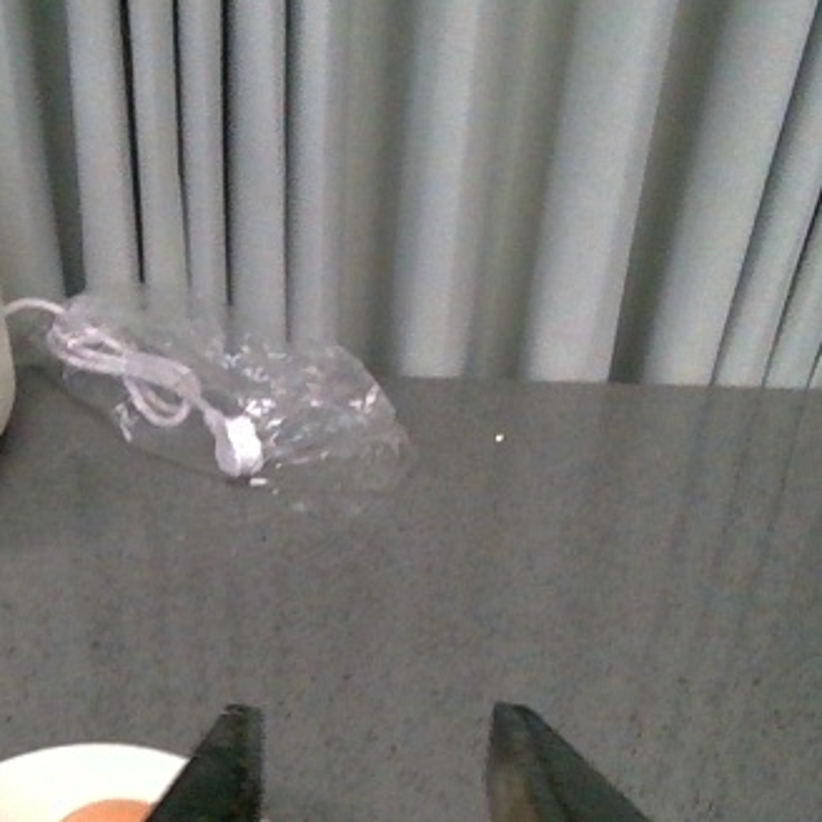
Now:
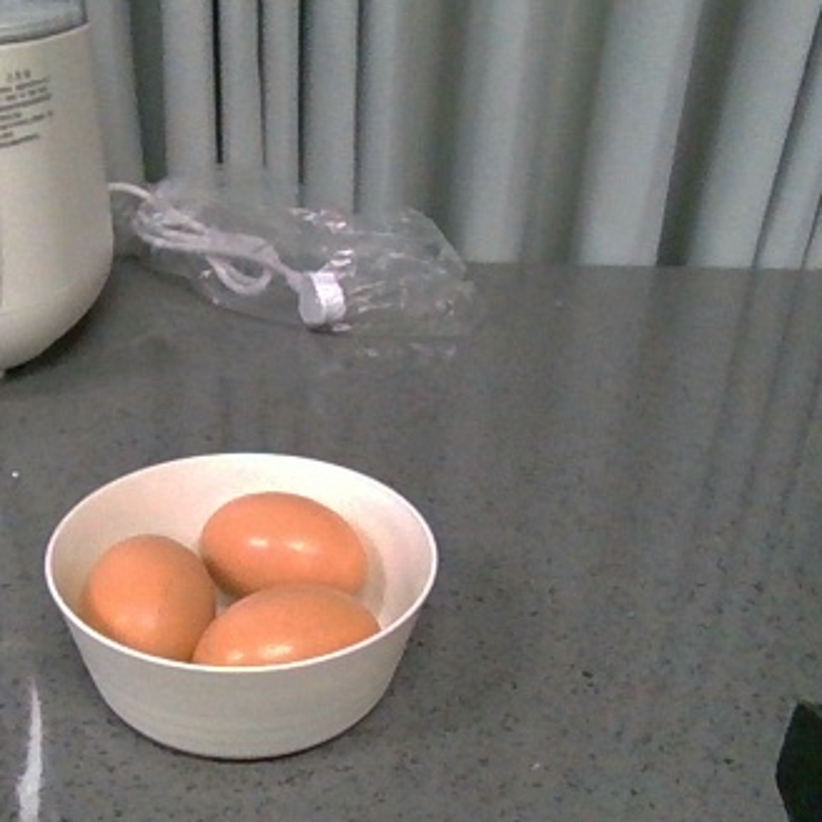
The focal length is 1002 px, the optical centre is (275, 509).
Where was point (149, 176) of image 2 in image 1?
[66, 284]
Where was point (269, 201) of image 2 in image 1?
[190, 327]
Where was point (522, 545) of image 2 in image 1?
[421, 814]
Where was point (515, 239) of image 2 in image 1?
[459, 350]
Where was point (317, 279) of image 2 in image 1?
[232, 428]
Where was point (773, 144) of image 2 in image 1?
[731, 260]
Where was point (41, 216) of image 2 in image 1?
out of view
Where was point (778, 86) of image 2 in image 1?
[736, 203]
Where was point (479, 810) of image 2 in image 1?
out of view
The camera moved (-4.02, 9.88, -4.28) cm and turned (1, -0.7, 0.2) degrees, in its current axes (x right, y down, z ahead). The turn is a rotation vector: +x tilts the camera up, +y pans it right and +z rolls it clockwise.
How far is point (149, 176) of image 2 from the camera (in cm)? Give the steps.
Match in image 1: (66, 284)
Lens distortion: small
Corrected for the turn = (66, 284) rotated by (-1, 0.7, -0.2) degrees = (79, 304)
Disparity in y = 304 - 176 = 128 px
Pixels from centre = 304 - 509 = -205 px
Depth = (focal length * move down - pixels from centre * move ahead) / disparity = (1002 * 9.88 - (-205) * (-4.28)) / 128 = (9899.76 - 877.4) / 128 = 9022.36 / 128 = 70.5 cm
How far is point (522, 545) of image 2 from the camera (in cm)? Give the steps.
Match in image 1: (421, 814)
Lens distortion: small
Corrected for the turn = (421, 814) rotated by (-1, 0.7, -0.2) degrees = (435, 833)
Disparity in y = 833 - 545 = 288 px
Pixels from centre = 833 - 509 = 324 px
Depth = (focal length * move down - pixels from centre * move ahead) / disparity = (1002 * 9.88 - 324 * (-4.28)) / 288 = (9899.76 - (-1386.72)) / 288 = 11286.48 / 288 = 39.2 cm
